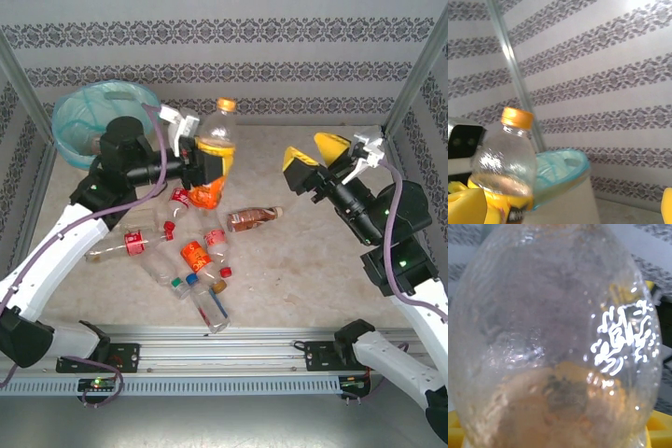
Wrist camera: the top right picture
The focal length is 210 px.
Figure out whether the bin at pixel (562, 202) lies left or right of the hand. The bin at pixel (562, 202) is positioned to the gripper's left.
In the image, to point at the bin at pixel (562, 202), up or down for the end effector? In my own camera frame, to point at the bin at pixel (562, 202) I have to go down.
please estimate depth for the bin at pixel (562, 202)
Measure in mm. The range from the camera to the bin at pixel (562, 202) is 477 mm.
